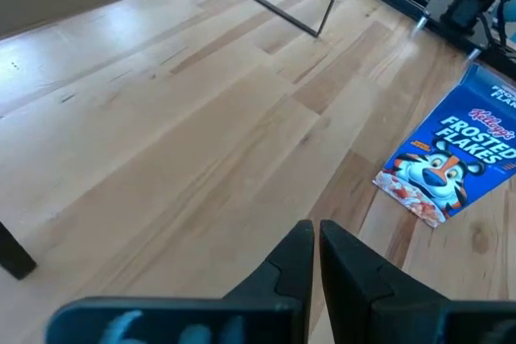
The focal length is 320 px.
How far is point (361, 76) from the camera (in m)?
0.409
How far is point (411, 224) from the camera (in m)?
0.291
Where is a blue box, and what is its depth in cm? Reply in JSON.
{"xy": [467, 148], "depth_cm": 23.4}
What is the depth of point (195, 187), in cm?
24.4
